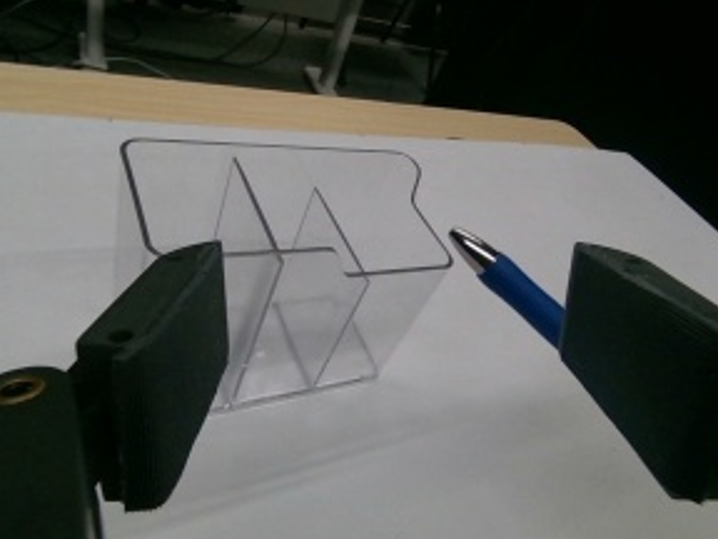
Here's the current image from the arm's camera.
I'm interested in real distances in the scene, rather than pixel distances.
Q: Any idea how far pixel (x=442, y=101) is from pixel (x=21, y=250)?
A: 138.1 centimetres
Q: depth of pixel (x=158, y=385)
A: 7.7 centimetres
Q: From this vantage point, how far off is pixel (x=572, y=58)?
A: 128.6 centimetres
